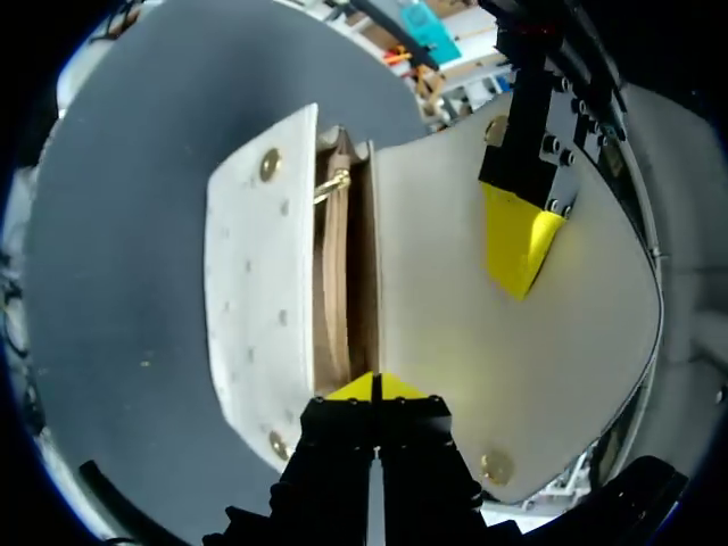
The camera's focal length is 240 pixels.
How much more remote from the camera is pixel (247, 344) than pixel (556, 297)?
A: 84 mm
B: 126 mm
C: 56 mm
C
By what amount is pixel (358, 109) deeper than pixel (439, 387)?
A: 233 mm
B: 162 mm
A
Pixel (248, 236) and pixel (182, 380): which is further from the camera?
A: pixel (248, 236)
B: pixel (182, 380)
B
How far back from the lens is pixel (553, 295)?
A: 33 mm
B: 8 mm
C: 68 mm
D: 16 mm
C
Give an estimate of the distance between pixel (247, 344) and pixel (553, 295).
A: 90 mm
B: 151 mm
B
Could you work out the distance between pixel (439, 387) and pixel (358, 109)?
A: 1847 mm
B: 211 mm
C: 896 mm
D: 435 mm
D
